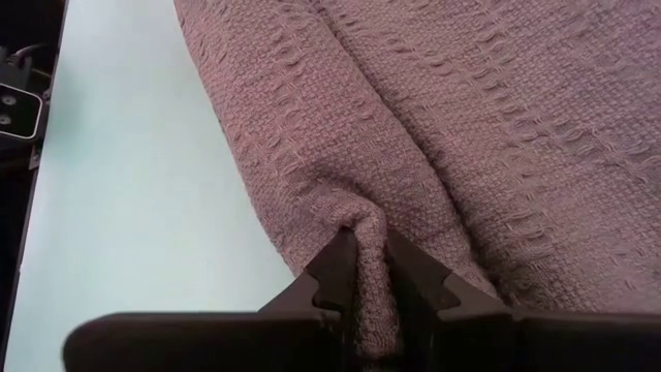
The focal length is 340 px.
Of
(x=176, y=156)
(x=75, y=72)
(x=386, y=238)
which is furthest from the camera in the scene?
(x=75, y=72)

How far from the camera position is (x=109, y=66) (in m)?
0.270

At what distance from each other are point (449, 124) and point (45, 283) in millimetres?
296

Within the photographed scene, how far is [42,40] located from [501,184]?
43.1cm

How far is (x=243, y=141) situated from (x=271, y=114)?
15 millimetres

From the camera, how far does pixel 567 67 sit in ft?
0.393

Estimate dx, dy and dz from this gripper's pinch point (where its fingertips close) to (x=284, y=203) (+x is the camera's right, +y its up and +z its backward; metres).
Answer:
(-0.026, 0.013, -0.004)

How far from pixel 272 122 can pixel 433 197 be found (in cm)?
6.3

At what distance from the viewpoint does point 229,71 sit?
0.134 metres

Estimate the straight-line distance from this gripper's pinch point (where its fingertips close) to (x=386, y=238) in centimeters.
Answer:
1.4

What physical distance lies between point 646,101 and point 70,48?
0.420m

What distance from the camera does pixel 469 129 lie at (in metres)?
0.126

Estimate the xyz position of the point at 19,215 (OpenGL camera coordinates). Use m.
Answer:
(-0.268, -0.024, -0.284)

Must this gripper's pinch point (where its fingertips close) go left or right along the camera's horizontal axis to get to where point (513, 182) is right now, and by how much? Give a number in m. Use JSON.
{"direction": "right", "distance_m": 0.053}

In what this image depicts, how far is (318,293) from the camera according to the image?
0.209 feet

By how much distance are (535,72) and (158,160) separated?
0.680 ft

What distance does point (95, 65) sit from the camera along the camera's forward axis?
283mm

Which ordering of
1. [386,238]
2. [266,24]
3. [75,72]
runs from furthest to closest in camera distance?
[75,72] > [266,24] > [386,238]

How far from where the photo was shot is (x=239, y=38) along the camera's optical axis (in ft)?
0.444

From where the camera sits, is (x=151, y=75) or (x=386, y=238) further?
(x=151, y=75)

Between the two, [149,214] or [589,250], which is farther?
[149,214]

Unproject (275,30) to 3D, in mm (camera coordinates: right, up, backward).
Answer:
(-23, 63, -133)

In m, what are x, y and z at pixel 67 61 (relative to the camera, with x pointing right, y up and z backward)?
(-0.248, 0.119, -0.311)

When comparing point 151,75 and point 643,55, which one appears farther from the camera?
point 151,75

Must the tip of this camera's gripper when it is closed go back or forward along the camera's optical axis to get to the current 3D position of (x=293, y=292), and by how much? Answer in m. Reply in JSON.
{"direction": "back", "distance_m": 0.045}

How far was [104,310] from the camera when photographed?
20.4cm

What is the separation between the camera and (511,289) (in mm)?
111
